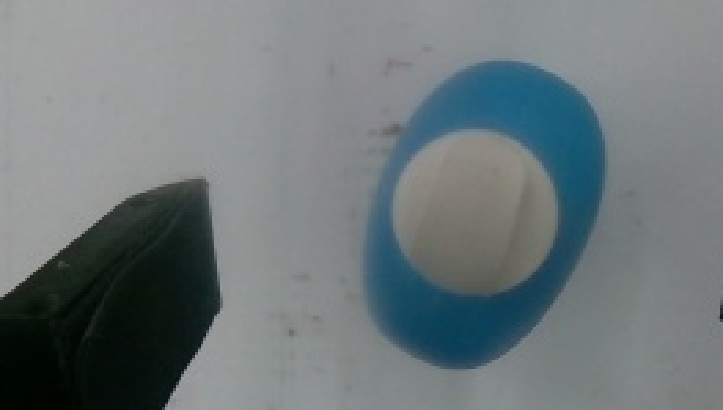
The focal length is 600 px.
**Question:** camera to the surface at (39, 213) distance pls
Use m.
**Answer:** Approximately 0.375m.

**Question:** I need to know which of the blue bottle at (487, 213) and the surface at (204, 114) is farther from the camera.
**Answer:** The surface at (204, 114).

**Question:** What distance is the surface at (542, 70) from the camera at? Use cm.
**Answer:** Approximately 28.5cm.

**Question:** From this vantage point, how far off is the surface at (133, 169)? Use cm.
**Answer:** Approximately 35.5cm.

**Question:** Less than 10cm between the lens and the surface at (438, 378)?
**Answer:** Nope.

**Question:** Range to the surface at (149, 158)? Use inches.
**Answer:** Approximately 13.8in.

